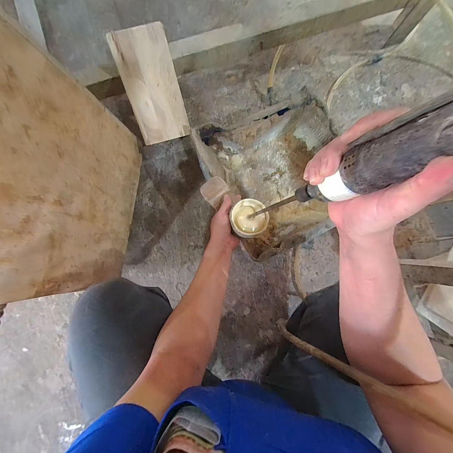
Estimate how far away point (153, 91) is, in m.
0.528
